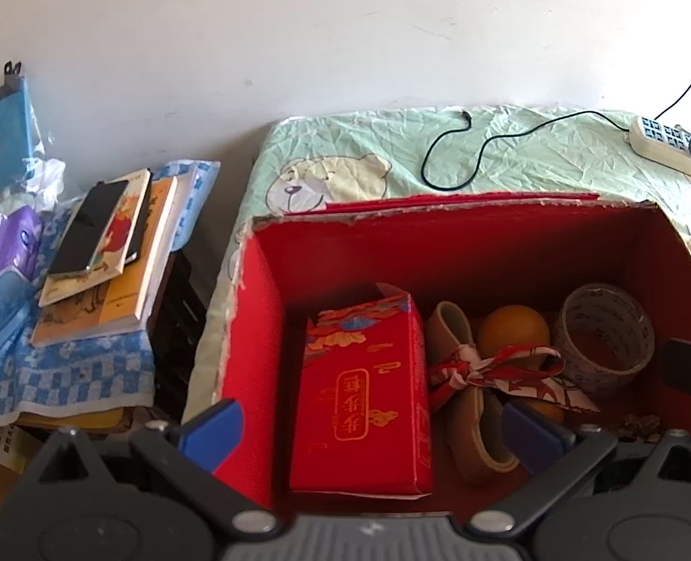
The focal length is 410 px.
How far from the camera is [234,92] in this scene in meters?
0.576

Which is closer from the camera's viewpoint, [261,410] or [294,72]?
[261,410]

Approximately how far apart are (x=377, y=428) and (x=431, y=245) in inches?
4.89

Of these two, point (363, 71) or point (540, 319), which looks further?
point (363, 71)

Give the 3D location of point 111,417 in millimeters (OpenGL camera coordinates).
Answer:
(-231, -129, -333)

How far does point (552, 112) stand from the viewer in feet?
1.826

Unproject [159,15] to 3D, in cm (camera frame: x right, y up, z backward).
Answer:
(-28.3, 39.6, -46.3)

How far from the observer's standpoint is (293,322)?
13.28 inches

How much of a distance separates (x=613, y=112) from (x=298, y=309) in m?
0.635

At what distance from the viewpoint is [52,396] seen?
349 mm

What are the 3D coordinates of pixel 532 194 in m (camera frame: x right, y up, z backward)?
(0.121, 0.058, -0.242)

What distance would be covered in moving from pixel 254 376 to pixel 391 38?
509 millimetres

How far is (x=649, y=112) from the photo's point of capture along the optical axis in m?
0.542

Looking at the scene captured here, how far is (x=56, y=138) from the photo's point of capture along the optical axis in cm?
59.0

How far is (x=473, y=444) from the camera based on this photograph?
0.228m

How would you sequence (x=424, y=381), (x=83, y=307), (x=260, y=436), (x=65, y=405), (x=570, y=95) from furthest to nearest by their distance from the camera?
1. (x=570, y=95)
2. (x=83, y=307)
3. (x=65, y=405)
4. (x=424, y=381)
5. (x=260, y=436)

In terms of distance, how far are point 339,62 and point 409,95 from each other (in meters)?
0.119

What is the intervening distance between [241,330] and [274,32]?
485 mm

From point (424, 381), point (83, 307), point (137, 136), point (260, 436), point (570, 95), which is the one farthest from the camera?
point (137, 136)

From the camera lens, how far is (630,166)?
0.459 m

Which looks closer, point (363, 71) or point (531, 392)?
point (531, 392)

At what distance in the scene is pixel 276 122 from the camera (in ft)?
2.023

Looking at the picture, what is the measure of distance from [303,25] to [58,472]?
0.593 m
